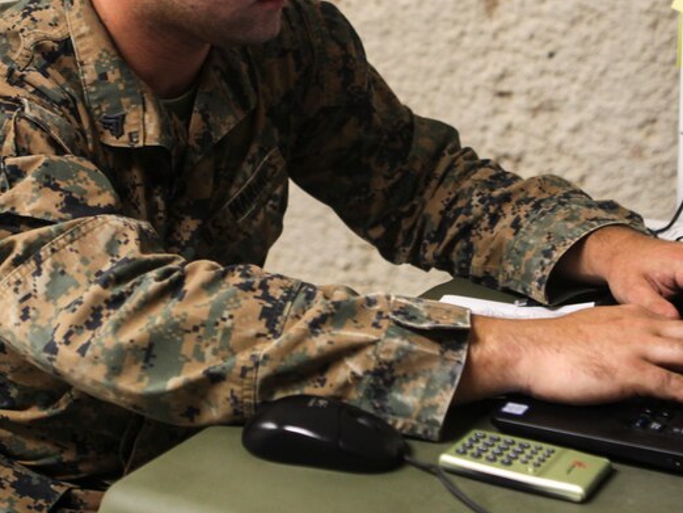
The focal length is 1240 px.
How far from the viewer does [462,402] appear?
95 cm

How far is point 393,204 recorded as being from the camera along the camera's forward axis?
56.4 inches

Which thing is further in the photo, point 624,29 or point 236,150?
point 624,29

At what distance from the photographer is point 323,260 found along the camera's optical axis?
7.08 ft

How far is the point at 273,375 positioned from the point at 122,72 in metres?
0.40

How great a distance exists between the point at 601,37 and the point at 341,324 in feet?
3.19

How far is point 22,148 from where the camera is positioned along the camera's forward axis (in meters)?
1.06

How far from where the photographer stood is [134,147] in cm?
120

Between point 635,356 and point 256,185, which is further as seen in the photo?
point 256,185

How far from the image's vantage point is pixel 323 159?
1.47m

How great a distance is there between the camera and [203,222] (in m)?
1.33

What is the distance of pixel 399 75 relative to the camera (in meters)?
1.99

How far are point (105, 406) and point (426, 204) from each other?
1.41 feet

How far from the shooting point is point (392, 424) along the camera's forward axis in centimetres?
93

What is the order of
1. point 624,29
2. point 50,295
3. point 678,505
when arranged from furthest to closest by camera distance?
1. point 624,29
2. point 50,295
3. point 678,505

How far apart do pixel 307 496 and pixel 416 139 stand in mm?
686

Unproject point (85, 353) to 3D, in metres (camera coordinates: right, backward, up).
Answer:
(-0.19, -0.94, -0.07)

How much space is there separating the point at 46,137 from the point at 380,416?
40cm

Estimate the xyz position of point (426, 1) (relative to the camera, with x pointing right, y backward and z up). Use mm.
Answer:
(133, -1913, 397)

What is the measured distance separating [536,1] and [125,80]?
32.3 inches

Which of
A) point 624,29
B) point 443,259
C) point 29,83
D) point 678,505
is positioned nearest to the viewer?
point 678,505

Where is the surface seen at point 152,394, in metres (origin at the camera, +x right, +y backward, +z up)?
(-0.14, -0.94, -0.10)
